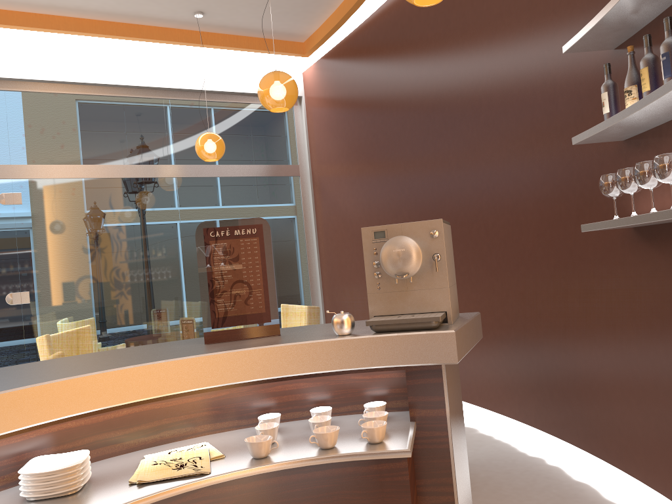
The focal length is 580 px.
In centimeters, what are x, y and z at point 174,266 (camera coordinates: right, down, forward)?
(-182, 16, 654)

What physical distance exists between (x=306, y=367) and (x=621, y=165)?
1.99m

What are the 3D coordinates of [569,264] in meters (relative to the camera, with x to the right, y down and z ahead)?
(1.37, 0.07, 3.42)

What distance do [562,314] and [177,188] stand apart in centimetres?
455

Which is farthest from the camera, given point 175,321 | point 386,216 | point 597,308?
point 175,321

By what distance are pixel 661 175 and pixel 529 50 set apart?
1742 mm

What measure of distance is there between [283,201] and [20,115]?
117 inches

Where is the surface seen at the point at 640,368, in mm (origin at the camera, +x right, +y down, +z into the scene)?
(1486, 568, 2837)

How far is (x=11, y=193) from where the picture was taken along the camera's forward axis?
5829mm

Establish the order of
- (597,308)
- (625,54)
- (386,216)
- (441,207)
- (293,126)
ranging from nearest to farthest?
(625,54)
(597,308)
(441,207)
(386,216)
(293,126)

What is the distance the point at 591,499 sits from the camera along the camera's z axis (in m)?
3.00

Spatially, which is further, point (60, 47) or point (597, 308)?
point (60, 47)

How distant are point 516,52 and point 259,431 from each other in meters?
3.12

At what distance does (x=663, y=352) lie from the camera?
2.64 metres

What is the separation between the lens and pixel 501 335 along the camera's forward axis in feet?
14.0

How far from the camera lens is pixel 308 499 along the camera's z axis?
5.09 ft

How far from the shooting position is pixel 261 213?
7.06 metres

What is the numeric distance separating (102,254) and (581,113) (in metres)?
4.93

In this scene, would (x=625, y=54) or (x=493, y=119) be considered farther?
(x=493, y=119)

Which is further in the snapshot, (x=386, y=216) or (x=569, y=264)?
(x=386, y=216)

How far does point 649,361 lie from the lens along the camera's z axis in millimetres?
2761

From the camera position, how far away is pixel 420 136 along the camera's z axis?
5.18 metres

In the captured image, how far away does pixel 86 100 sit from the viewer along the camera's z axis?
6224mm
